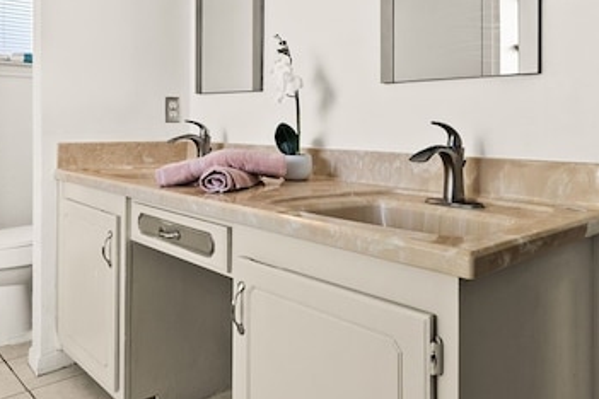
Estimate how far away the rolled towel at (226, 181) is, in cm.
148.3
